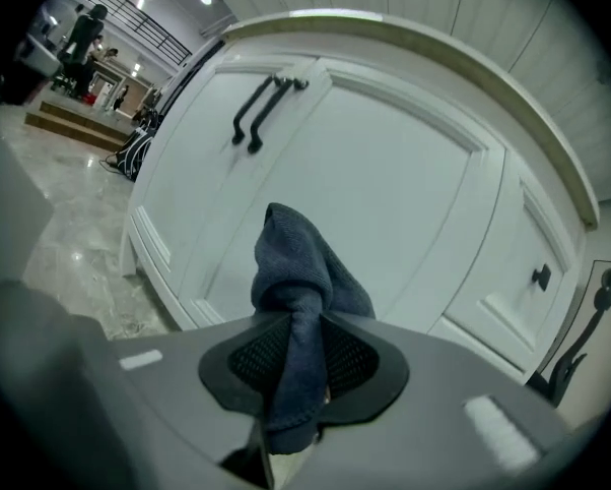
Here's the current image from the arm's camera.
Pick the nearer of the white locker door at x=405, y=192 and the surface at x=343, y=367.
surface at x=343, y=367
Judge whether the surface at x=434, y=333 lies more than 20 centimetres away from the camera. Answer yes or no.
no
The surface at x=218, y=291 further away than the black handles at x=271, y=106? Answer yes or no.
yes
